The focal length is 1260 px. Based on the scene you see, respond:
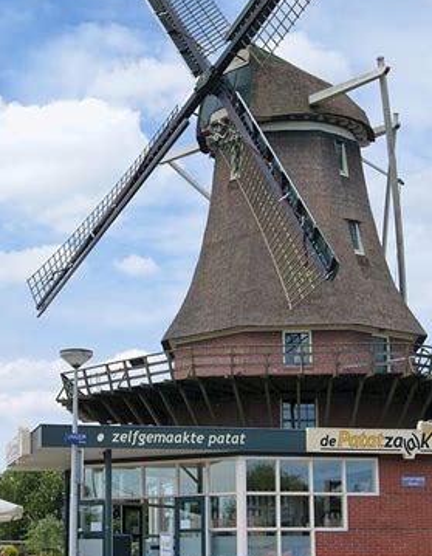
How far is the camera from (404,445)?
2557cm

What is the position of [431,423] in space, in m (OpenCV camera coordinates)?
(4.30, 2.90, 25.78)

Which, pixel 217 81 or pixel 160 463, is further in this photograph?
pixel 217 81

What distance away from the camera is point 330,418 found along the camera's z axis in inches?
1127

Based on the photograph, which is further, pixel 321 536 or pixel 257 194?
pixel 257 194

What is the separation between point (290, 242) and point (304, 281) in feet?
3.76

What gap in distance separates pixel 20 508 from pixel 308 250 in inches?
341

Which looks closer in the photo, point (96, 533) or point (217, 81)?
point (96, 533)

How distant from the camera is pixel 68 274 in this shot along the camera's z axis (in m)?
33.4

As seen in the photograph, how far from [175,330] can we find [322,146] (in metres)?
5.87

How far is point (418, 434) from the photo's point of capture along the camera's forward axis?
2565 centimetres

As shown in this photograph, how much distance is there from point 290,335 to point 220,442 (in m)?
5.42

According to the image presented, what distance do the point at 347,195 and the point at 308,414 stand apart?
606 cm

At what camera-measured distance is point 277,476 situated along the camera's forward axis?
24.9m

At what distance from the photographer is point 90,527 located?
2532cm

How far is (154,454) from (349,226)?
28.7 feet

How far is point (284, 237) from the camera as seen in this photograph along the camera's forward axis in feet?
97.8

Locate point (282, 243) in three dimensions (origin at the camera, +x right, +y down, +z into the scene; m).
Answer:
(1.56, -0.80, 29.84)

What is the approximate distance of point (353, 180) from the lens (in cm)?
3230

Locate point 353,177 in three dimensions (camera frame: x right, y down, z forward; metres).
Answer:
(3.51, -2.57, 32.36)

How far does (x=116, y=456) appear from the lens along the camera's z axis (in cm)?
2616
